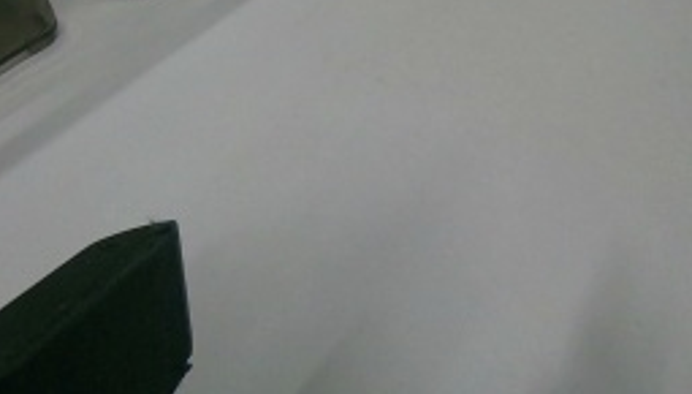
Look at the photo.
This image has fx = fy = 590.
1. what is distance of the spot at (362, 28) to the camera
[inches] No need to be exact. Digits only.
8
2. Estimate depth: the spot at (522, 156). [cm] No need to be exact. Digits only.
16
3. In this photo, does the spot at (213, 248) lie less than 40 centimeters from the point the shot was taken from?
yep
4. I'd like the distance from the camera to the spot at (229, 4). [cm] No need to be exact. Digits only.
21
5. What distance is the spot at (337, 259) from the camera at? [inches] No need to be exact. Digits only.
6
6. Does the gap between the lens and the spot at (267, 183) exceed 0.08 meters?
yep
